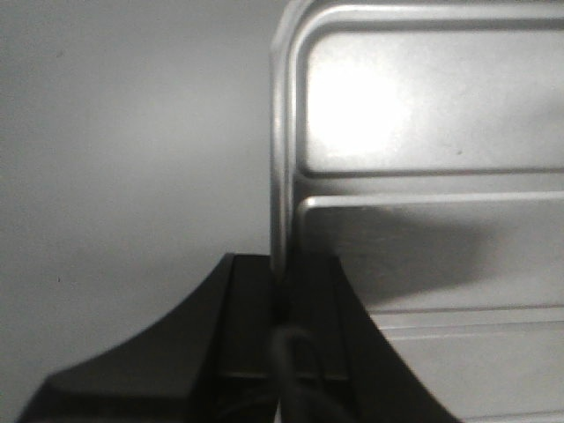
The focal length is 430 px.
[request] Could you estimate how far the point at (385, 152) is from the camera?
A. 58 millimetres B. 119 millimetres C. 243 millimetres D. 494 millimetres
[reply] B. 119 millimetres
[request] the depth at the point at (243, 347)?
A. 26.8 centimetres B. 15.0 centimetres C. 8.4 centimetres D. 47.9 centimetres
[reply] C. 8.4 centimetres
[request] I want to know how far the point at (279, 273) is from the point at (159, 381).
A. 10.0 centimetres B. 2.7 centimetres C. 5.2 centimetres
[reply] C. 5.2 centimetres
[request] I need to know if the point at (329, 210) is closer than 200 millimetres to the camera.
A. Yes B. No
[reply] A. Yes
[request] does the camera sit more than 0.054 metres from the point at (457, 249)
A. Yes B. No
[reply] A. Yes
